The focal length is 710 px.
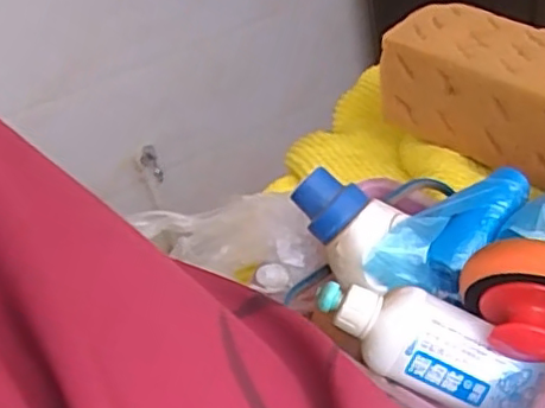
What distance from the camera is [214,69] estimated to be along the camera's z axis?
211.0 cm

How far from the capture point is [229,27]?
6.670 feet

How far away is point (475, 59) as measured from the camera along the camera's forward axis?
58.2cm

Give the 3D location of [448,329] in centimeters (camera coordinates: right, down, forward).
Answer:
(11.1, 7.9, 43.4)

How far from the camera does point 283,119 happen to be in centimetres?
206.9

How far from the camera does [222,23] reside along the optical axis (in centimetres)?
202.8

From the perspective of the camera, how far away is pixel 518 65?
1.874 ft

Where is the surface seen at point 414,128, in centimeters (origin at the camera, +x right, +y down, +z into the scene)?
(13.3, -7.0, 65.5)

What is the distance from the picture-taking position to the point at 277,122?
2.07 meters

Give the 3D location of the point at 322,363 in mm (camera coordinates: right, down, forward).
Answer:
(14, 45, 199)

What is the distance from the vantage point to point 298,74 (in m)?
2.04

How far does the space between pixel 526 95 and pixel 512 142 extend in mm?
48

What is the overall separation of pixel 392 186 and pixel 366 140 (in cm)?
17.5

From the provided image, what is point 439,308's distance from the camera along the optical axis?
1.443ft
